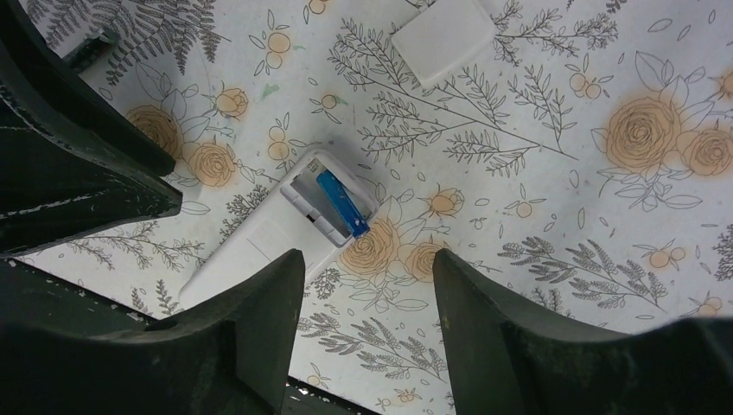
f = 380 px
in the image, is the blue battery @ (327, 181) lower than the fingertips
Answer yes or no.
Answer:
No.
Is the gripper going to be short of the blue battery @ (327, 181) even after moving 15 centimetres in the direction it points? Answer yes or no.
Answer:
No.
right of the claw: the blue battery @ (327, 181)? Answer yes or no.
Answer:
No.
